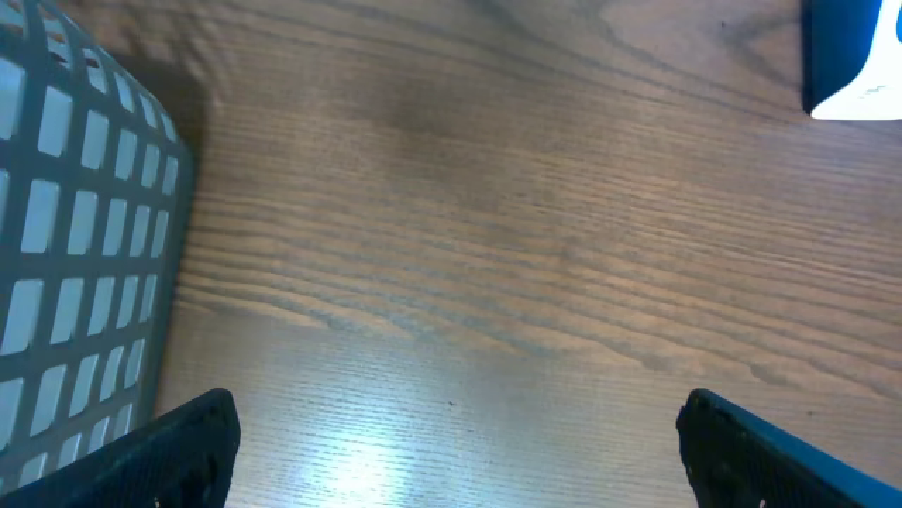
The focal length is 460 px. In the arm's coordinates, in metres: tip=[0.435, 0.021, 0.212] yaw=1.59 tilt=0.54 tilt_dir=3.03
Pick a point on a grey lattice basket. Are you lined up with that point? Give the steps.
Grey lattice basket: at (95, 161)
Where the gripper would land: (427, 329)
Gap right in the picture ~ -0.142 m
Gap up in the picture ~ 0.079 m
Picture right, in the arm's axes = (cos(yaw), sin(yaw)) = (cos(1.59), sin(1.59)) = (-0.019, 1.000)
Picture up, in the arm's axes = (-sin(yaw), cos(yaw)) = (-1.000, -0.019)
Move = gap right * picture right + gap up * picture up = -0.142 * (-0.019, 1.000) + 0.079 * (-1.000, -0.019) = (-0.076, -0.144) m
Goal = tip + move = (0.435, 0.021) + (-0.076, -0.144) = (0.359, -0.123) m
Length of the move = sqrt((-0.076)**2 + (-0.144)**2) = 0.163 m
Lined up (within 0.02 m)? 0.163 >= 0.02, so no
